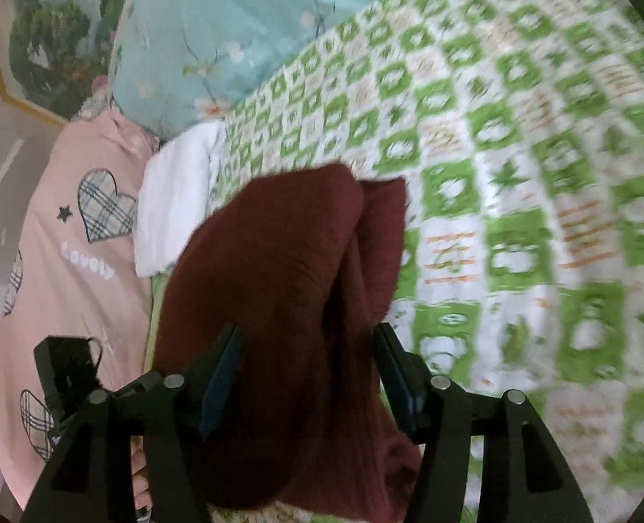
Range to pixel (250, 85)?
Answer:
43.6 centimetres.
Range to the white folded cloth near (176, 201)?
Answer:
47.5 centimetres.
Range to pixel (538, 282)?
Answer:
10.3 centimetres.
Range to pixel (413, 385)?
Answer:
7.5 centimetres.
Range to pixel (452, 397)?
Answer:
6.8 centimetres.
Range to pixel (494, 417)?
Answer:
6.0 centimetres.
